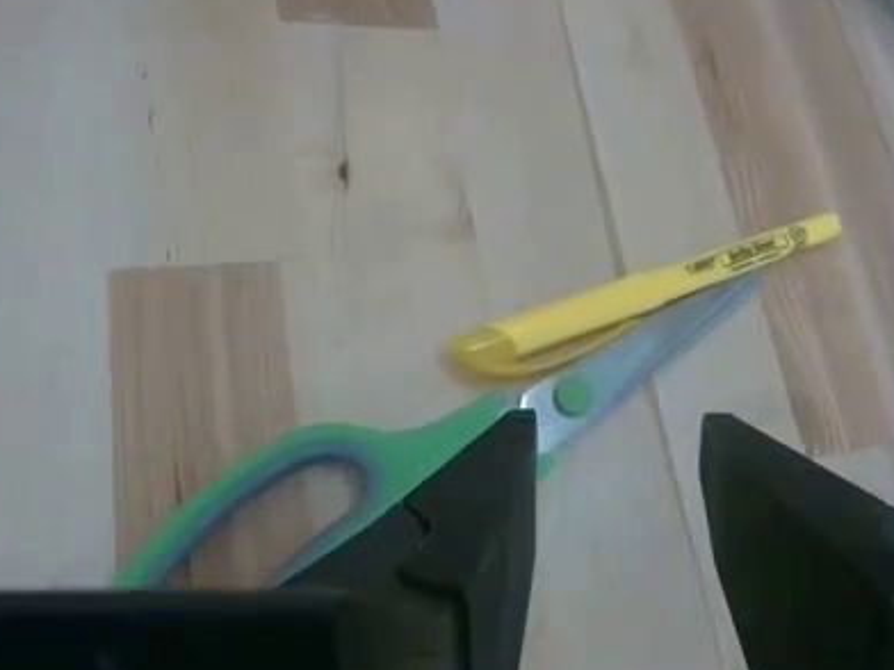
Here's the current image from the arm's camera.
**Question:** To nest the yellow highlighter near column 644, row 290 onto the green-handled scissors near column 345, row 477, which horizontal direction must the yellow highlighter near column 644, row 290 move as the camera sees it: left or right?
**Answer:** left

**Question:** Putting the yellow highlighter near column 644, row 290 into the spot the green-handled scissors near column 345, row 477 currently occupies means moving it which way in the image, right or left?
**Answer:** left

